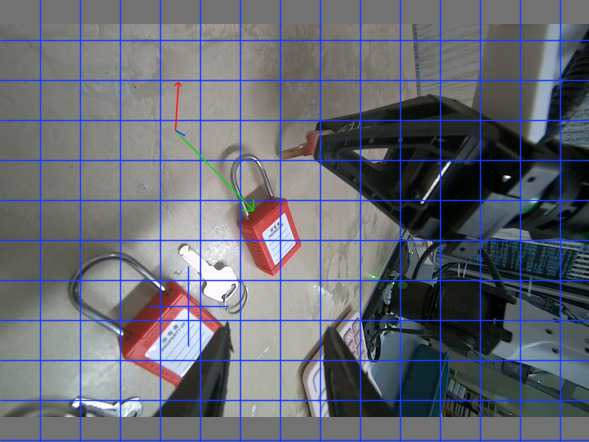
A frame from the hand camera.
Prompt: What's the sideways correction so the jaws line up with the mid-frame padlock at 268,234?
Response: Left: 0.6 centimetres

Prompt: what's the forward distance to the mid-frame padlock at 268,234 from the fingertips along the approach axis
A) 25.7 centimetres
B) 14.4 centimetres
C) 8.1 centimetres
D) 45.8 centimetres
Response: C) 8.1 centimetres

